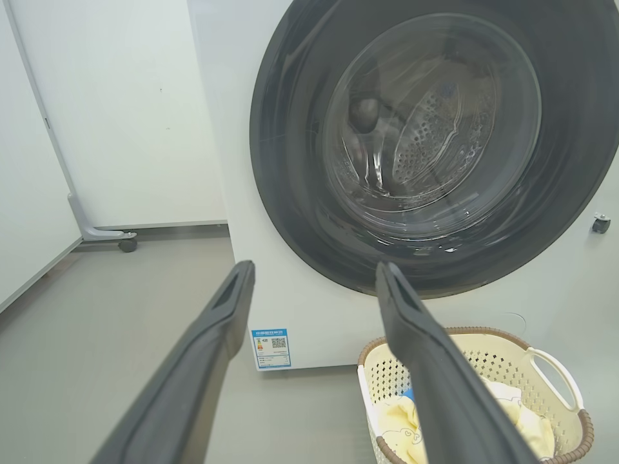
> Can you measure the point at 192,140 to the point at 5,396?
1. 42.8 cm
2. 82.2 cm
2. 82.2 cm
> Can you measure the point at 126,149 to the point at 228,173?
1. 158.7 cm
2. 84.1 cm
2. 84.1 cm
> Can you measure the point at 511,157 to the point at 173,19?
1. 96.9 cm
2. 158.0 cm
1. 96.9 cm
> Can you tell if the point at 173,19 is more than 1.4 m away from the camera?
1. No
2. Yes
1. No
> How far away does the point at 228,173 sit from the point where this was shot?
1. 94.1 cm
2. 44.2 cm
2. 44.2 cm
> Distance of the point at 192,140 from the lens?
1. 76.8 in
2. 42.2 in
2. 42.2 in
